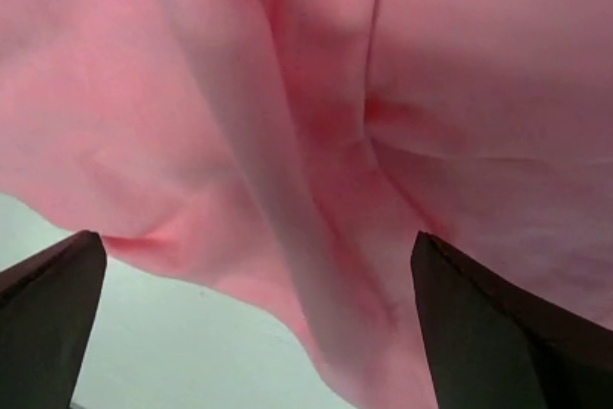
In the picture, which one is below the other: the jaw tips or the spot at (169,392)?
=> The spot at (169,392)
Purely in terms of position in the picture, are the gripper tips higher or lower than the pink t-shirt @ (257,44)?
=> Lower
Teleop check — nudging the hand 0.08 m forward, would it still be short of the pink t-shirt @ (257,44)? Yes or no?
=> No
